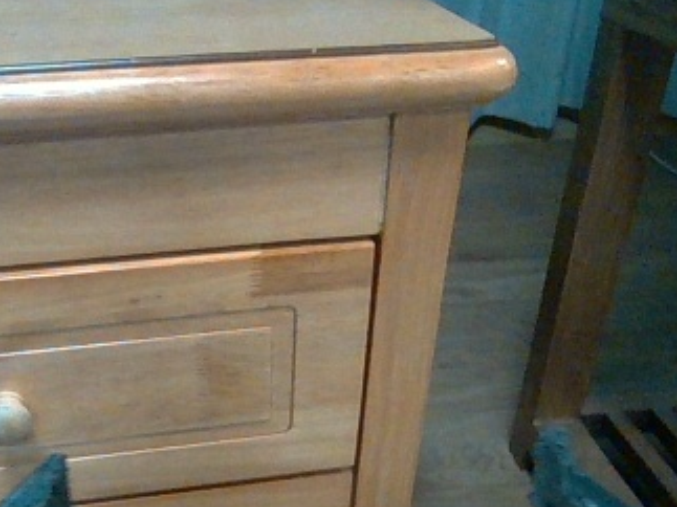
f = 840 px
[request] Give the depth of the point at 118,338 relative to the camera. A rough figure will do.
[reply] About 0.39 m.
[request] Give the depth of the point at 472,68 relative to the camera. A rough figure will do.
[reply] About 0.38 m.
[request] Give the depth of the point at 233,181 relative to the camera. A rough figure will do.
[reply] About 0.37 m.
[request] Give the depth of the point at 263,135 relative to the camera. A rough figure will do.
[reply] About 0.36 m.
[request] Give the depth of the point at 271,63 relative to the camera. A rough figure will do.
[reply] About 0.35 m.
